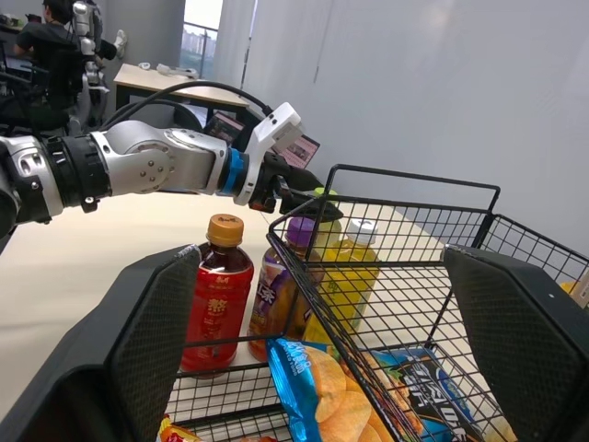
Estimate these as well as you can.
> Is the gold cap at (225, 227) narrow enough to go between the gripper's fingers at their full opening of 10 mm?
No.
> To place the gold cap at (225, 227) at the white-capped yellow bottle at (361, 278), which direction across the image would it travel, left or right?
Right.
